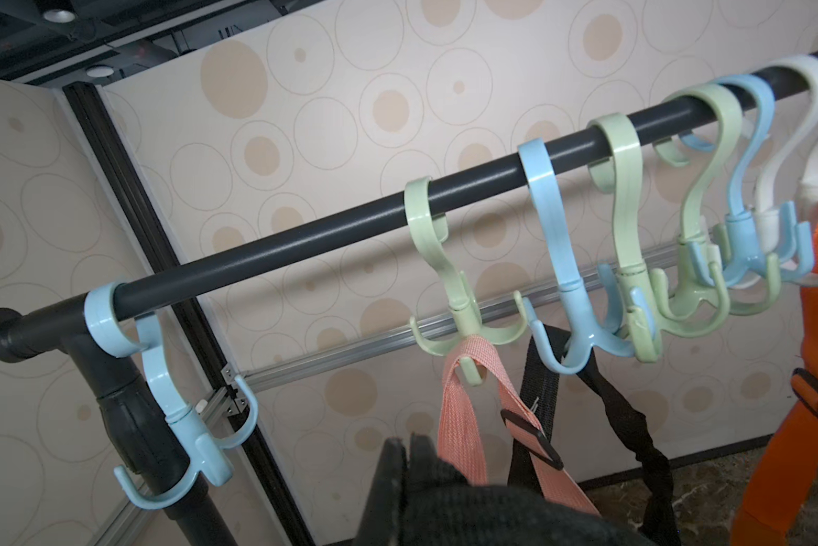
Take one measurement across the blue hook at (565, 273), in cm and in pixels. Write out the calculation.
Actual span ≈ 12.6 cm
Edges: (532, 140), (587, 359)
Span in pixels = √((587 − 532)² + (359 − 140)²) = 226 px
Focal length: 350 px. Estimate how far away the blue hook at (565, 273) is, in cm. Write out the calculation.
Depth = focal length × actual span ÷ span in pixels = 350 × 12.6 ÷ 226 = 19.5 cm
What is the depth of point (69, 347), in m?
0.20
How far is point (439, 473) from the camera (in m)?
0.08
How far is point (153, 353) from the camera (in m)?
0.22
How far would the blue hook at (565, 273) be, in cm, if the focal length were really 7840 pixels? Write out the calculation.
Depth = focal length × actual span ÷ span in pixels = 7840 × 12.6 ÷ 226 = 437.1 cm
